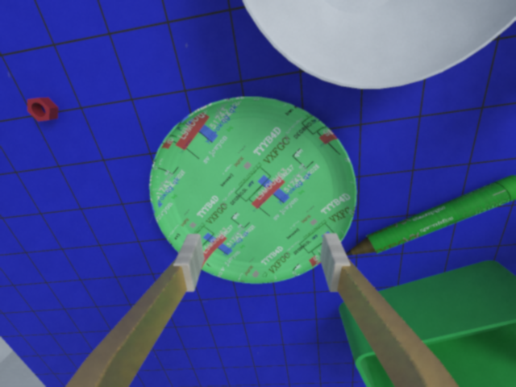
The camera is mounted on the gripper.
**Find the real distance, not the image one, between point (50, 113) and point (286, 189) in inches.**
Approx. 7.6in.

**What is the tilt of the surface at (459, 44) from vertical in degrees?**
Approx. 24°.

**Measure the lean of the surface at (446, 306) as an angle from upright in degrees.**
Approx. 0°.

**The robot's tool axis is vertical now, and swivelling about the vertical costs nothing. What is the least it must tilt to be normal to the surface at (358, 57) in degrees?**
Approx. 43°.

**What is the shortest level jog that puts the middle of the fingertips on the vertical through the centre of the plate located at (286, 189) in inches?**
Approx. 0.4in.

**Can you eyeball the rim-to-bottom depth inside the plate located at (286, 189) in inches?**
Approx. 0.5in.

